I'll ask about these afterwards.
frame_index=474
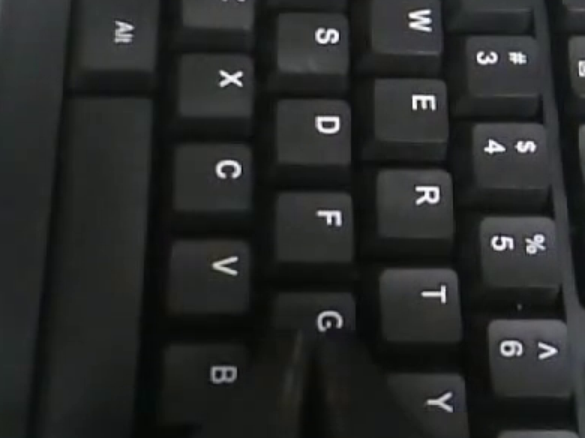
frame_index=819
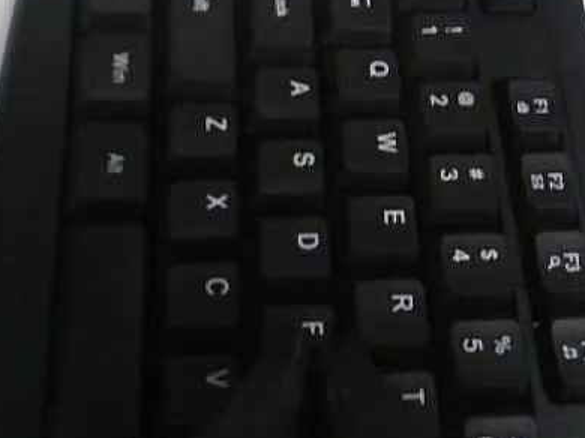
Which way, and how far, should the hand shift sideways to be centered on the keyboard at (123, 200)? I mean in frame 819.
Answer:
38 millimetres left.
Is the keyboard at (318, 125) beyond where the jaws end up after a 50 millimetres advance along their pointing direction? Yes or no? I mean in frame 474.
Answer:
No.
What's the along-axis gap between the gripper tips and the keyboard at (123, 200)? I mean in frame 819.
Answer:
45 millimetres.
